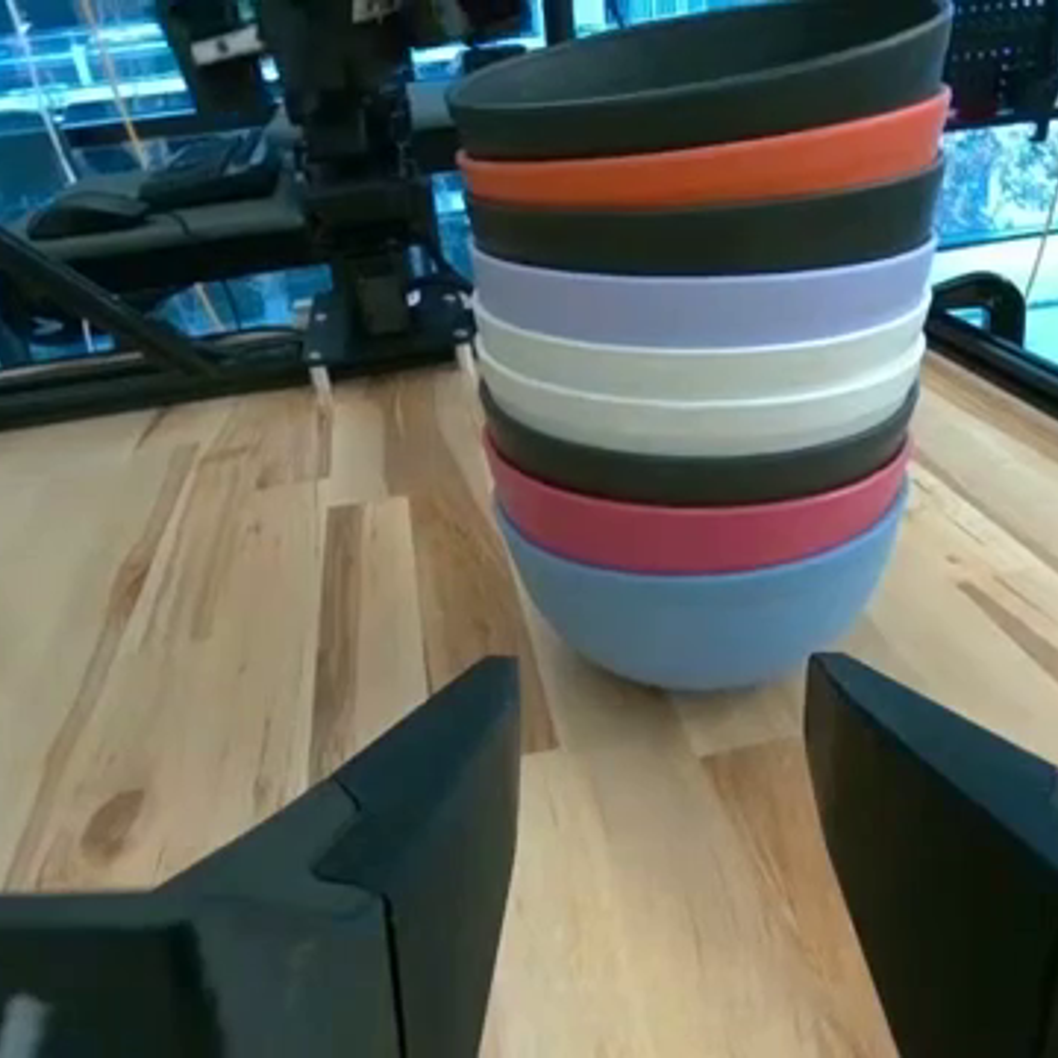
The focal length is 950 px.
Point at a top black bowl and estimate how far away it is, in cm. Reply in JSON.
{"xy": [662, 92], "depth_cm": 22.2}
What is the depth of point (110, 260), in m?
0.988
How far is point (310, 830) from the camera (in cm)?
6.4
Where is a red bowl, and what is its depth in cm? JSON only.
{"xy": [636, 539], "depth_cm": 27.6}
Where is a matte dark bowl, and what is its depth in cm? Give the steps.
Pixel: (850, 224)
Endpoints: (484, 247), (932, 208)
Size in the image = √((932 - 484)² + (247 - 208)²) = 450 px
Actual size ≈ 12.2 cm
Distance from the camera = focal length · actual size / size in the image = 950 · 12.2 / 450 = 25.8 cm
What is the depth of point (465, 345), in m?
0.712
